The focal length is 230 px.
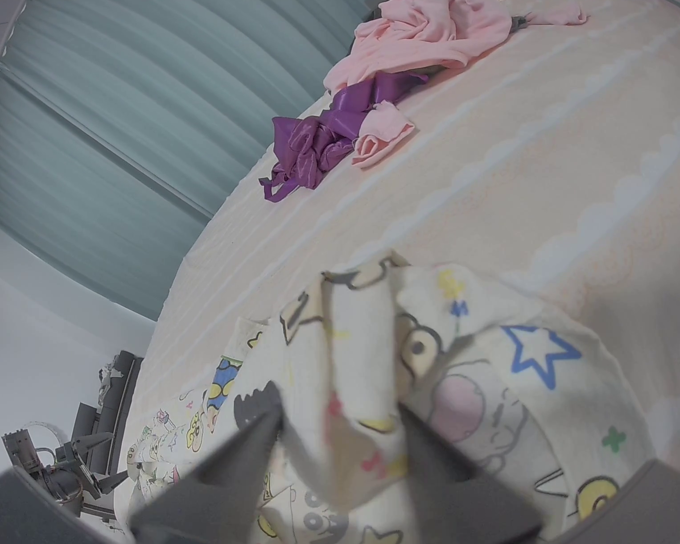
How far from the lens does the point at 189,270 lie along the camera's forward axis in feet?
2.60

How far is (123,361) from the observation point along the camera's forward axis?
62.59 inches

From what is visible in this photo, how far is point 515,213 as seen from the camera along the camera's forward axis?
101 mm

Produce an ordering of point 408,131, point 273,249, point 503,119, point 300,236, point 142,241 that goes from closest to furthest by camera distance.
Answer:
1. point 503,119
2. point 408,131
3. point 300,236
4. point 273,249
5. point 142,241

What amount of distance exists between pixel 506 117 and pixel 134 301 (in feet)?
8.87

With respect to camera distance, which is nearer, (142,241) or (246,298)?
(246,298)

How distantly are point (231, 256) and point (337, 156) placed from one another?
0.27 meters

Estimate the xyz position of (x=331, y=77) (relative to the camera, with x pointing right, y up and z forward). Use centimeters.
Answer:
(-1.0, 30.6, 30.3)

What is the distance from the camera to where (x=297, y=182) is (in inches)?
12.28

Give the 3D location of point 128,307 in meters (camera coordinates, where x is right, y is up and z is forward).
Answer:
(-2.161, -0.337, 1.798)

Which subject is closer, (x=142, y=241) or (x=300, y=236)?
(x=300, y=236)

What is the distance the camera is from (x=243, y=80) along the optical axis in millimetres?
1000

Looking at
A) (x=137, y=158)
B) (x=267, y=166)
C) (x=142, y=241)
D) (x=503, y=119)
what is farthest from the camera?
(x=142, y=241)

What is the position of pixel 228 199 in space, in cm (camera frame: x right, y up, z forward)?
(-55.1, 37.0, 105.6)

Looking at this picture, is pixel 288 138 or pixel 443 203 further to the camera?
pixel 288 138

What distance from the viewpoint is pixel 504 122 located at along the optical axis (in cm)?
13.3

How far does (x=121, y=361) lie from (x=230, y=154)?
7.077 ft

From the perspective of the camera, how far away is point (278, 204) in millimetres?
367

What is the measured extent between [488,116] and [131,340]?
283.3 centimetres

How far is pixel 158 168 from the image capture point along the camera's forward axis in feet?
3.85

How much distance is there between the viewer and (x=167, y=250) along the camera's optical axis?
5.100ft

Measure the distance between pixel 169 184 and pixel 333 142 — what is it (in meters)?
1.54

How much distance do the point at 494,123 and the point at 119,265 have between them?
7.860ft
